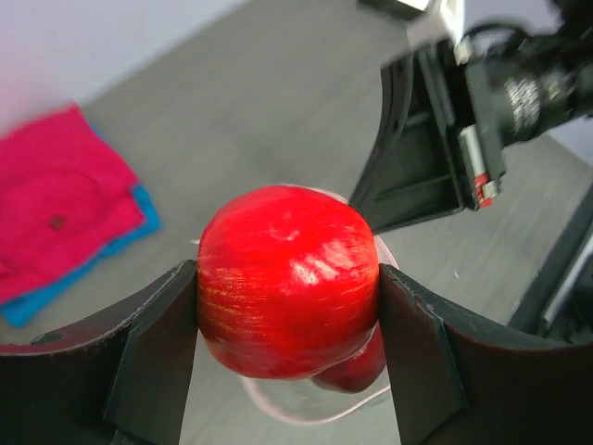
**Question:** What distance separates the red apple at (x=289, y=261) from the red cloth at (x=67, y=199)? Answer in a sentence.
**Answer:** Between the red apple at (x=289, y=261) and the red cloth at (x=67, y=199), the distance is 18.2in.

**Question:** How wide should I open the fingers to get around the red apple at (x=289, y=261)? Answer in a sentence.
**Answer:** The width across the red apple at (x=289, y=261) works out to 2.5in.

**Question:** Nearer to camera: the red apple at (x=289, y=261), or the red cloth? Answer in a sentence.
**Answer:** Between the red apple at (x=289, y=261) and the red cloth, the one more in the foreground is the red apple.

